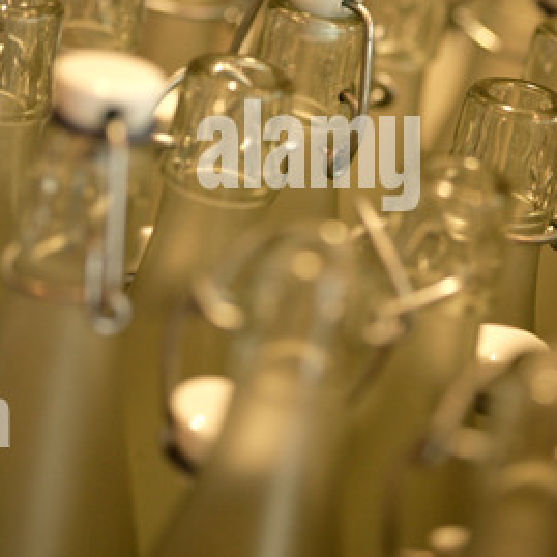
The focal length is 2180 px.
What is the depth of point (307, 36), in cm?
61.5
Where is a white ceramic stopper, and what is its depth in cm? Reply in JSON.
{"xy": [106, 90], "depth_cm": 49.0}
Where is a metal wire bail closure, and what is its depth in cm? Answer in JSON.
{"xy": [324, 5], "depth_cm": 61.4}
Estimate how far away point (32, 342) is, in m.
0.529
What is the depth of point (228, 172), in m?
0.557
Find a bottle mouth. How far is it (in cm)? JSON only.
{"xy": [520, 100], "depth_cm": 60.5}
